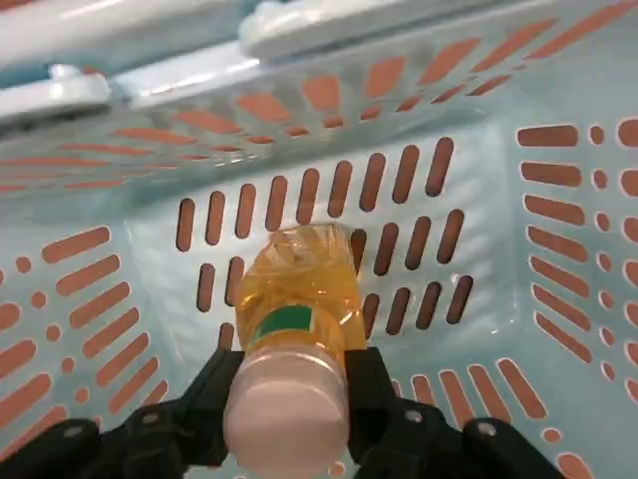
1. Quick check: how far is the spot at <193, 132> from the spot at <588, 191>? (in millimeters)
approximately 170 mm
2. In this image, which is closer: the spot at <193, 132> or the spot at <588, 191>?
the spot at <193, 132>
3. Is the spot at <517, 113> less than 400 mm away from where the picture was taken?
yep
